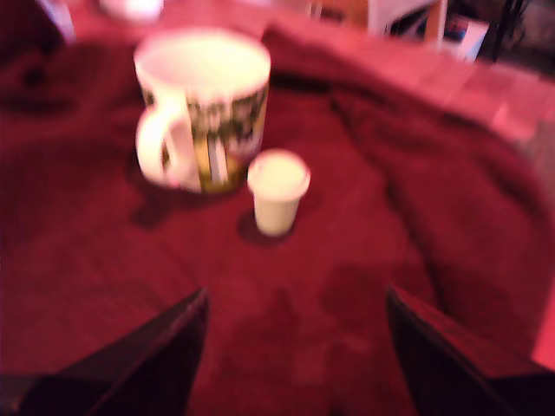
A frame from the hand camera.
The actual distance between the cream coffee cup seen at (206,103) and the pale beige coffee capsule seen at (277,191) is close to 6.4 cm.
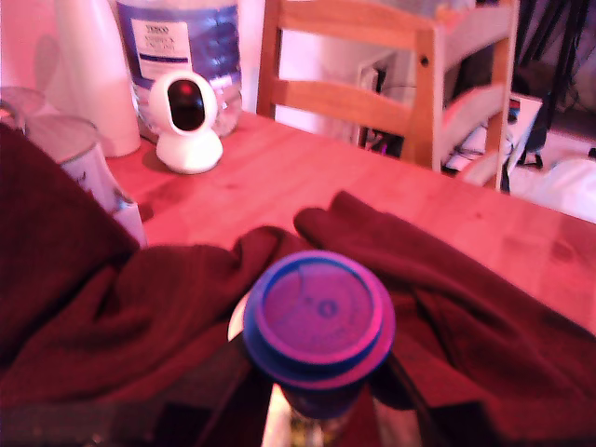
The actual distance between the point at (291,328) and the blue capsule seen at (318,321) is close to 0.6 cm.
